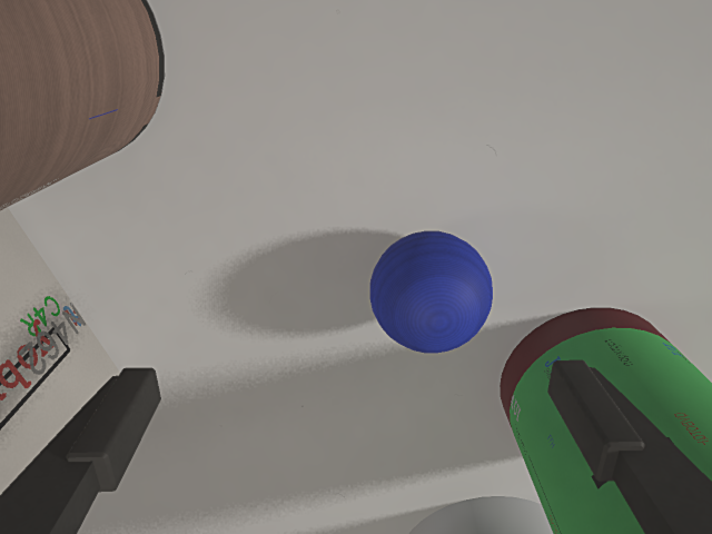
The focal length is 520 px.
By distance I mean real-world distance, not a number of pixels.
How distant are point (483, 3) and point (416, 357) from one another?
12.5 centimetres

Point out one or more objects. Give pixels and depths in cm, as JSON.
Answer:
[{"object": "ball", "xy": [431, 292], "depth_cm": 14.9}]

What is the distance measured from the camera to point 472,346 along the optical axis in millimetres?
201

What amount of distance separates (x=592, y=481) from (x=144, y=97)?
0.162 m

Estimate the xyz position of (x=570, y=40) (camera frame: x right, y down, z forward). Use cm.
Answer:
(6.5, -6.9, 15.6)

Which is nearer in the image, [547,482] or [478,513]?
[547,482]

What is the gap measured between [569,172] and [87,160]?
0.480ft

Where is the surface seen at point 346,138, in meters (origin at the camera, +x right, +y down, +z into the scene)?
(-0.003, -0.042, 0.168)

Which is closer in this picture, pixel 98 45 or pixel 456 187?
pixel 98 45

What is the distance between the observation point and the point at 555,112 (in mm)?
165

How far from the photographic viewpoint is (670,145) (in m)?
0.169

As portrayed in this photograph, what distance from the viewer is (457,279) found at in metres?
0.150

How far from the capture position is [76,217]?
0.179 metres

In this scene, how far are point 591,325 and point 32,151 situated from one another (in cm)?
17.4

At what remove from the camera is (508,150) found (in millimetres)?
170

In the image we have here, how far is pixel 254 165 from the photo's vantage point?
6.75 inches

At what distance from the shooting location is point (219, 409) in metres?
0.214
